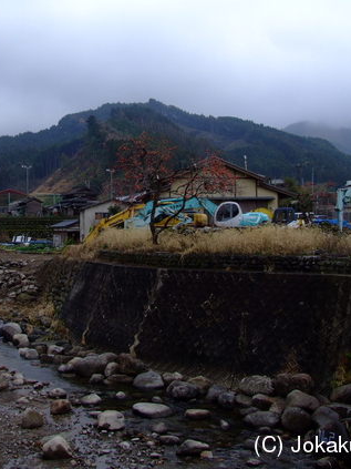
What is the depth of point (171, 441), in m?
8.727
